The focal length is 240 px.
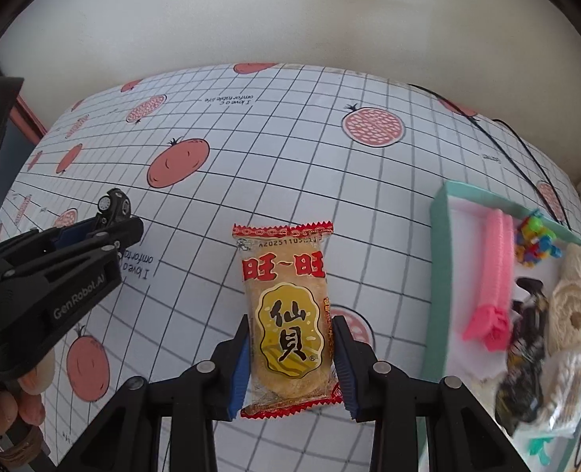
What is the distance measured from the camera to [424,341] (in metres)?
0.131

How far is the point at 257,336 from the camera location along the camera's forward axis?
3.94 inches

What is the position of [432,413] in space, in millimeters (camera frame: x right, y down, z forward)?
(49, 59, 56)

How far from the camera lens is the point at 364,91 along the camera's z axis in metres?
0.252

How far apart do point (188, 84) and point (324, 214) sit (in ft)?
1.033

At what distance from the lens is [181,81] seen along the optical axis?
314mm

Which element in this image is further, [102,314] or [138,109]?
[138,109]

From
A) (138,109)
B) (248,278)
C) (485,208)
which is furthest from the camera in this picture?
(138,109)

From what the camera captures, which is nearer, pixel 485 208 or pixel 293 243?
pixel 293 243

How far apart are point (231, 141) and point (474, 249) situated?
237 millimetres

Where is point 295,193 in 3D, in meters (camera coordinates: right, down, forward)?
(0.004, -0.033, 0.188)

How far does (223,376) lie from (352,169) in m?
0.179

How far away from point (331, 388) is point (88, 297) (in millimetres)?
111

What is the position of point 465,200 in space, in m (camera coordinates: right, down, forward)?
(0.136, -0.031, 0.153)

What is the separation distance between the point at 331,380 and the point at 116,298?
17.9 centimetres

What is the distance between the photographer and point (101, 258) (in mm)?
82

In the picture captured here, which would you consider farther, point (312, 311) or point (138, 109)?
point (138, 109)

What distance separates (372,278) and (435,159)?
142mm

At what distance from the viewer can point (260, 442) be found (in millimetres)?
111

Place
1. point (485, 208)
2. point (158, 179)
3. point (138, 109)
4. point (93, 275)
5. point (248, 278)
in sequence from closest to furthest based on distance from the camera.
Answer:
point (93, 275) < point (248, 278) < point (485, 208) < point (158, 179) < point (138, 109)

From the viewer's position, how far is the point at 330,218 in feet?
0.577

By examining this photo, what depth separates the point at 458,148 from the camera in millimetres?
204

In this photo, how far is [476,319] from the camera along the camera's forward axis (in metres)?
0.118
